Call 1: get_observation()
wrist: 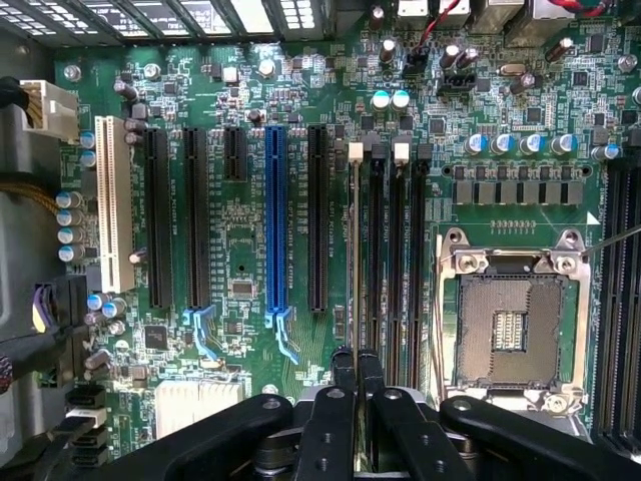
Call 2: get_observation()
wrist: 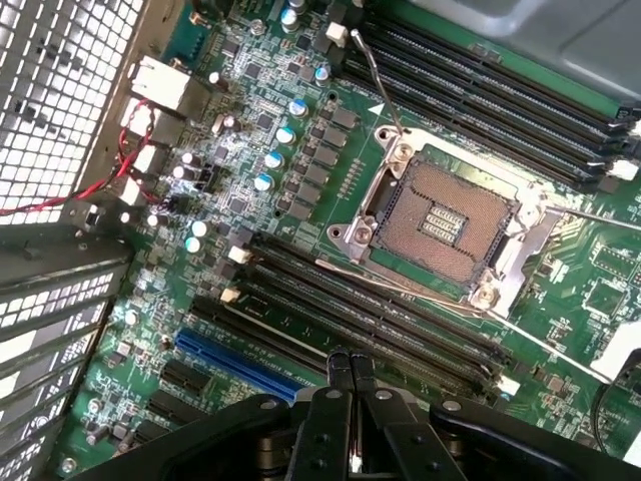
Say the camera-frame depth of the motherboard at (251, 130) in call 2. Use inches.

8

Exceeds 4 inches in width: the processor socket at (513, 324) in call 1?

no

